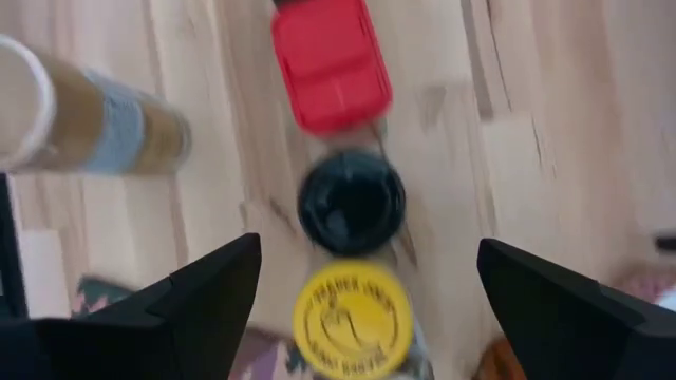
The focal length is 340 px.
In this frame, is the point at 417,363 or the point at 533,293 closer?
the point at 533,293

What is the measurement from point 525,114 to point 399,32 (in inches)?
4.04

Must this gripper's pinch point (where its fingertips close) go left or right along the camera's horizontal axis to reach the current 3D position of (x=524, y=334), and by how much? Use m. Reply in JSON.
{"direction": "right", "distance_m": 0.035}

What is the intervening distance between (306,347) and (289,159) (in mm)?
141

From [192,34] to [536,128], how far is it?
10.02 inches

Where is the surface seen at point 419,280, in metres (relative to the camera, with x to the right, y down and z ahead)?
(0.056, 0.061, 0.238)

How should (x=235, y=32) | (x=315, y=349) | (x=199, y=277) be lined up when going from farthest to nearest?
(x=235, y=32) → (x=315, y=349) → (x=199, y=277)

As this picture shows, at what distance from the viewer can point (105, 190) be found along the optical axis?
26.2cm

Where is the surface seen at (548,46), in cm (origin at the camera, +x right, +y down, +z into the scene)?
(14.0, -9.7, 22.7)

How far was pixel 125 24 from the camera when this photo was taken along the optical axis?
259 mm

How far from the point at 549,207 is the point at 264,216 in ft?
0.646

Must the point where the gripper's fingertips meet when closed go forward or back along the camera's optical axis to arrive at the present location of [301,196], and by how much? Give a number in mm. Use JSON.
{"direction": "forward", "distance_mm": 31}

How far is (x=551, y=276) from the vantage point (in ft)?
0.257

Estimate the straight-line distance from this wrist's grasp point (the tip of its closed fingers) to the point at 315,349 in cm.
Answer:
5.6

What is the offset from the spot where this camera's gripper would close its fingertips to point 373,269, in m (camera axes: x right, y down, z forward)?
(0.003, 0.012, 0.027)

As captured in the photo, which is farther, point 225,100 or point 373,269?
point 225,100

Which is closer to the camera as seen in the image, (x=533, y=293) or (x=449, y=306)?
(x=533, y=293)

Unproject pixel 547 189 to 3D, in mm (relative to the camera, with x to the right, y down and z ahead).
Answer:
(140, -2, 228)

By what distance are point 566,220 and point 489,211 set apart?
0.050m

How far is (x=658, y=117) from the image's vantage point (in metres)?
0.221

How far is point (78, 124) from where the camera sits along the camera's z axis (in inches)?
6.21

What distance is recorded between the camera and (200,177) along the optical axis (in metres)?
0.254

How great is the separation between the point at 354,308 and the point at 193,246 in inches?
6.57

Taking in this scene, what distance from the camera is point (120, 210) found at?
0.260m

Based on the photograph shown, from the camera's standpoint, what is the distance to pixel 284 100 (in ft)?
0.810

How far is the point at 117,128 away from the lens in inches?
7.08

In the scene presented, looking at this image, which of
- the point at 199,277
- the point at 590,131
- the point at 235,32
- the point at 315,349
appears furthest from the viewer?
the point at 235,32
